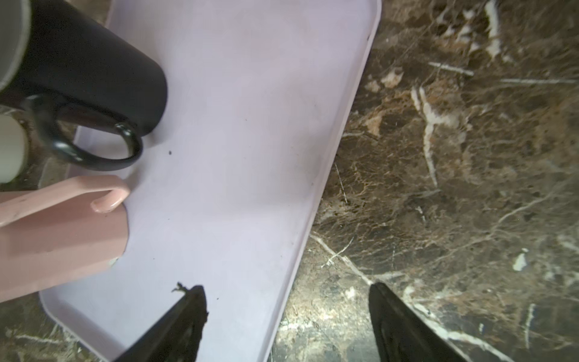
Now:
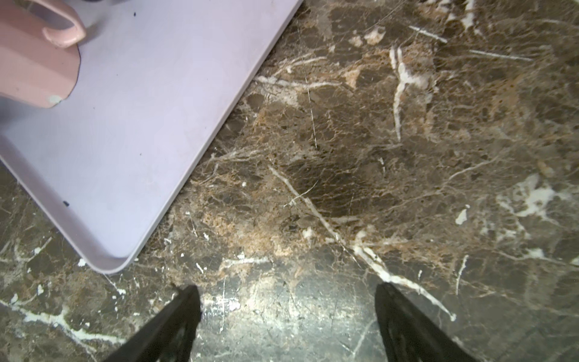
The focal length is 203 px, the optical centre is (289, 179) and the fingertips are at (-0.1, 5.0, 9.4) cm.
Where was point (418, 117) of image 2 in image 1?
[453, 158]
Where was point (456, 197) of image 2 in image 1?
[510, 241]
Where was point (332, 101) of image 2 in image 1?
[356, 152]
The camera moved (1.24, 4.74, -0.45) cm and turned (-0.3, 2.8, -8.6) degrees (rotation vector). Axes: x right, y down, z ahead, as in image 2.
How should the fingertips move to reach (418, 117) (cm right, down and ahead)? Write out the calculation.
Same point in image 1: (453, 158)
Lens distortion: small
Without the rotation = (453, 158) rotated by (0.3, -2.8, 8.6) degrees = (439, 181)
Parallax in y = 181 - 117 = 64 px
Pixels from centre = 181 - 179 = 2 px
Depth = (focal length * move down - pixels from centre * move ahead) / parallax = (203 * 4.74 - 2 * (-0.45)) / 64 = (962.22 - (-0.9)) / 64 = 963.12 / 64 = 15.0 cm
Right of the camera ≈ 9.5 cm
Down from the camera ≈ -4.3 cm
From the fingertips = (right, down, depth) - fingertips = (9.5, -4.3, 15.0) - (-0.1, 5.0, 9.4) = (9.6, -9.3, 5.6) cm
Between the fingers? no
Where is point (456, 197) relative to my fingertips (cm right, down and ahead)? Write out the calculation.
Same point in image 1: (510, 241)
Lens distortion: small
Without the rotation = (510, 241) rotated by (0.3, -2.8, 8.6) degrees = (478, 267)
Parallax in y = 267 - 197 = 70 px
Pixels from centre = 267 - 179 = 88 px
Depth = (focal length * move down - pixels from centre * move ahead) / parallax = (203 * 4.74 - 88 * (-0.45)) / 70 = (962.22 - (-39.6)) / 70 = 1001.82 / 70 = 14.3 cm
Right of the camera = (x - centre x) * depth / focal length = (456 - 289) * 14.3 / 203 = 11.8 cm
Down from the camera = (y - centre y) * depth / focal length = (197 - 179) * 14.3 / 203 = 1.3 cm
From the fingertips = (right, down, depth) - fingertips = (11.8, 1.3, 14.3) - (-0.1, 5.0, 9.4) = (11.9, -3.7, 4.9) cm
Between the fingers? no
